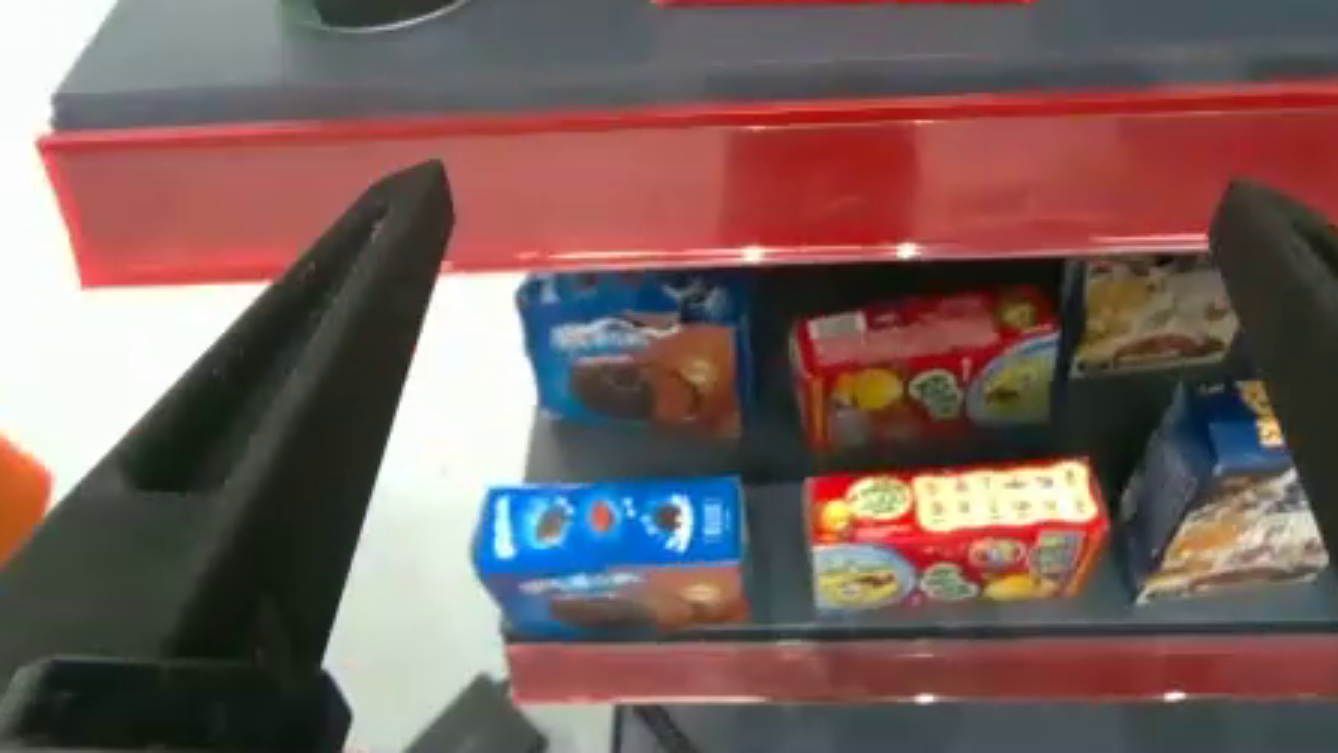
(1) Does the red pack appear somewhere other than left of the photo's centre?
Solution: Yes
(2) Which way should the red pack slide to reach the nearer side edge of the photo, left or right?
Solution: Right
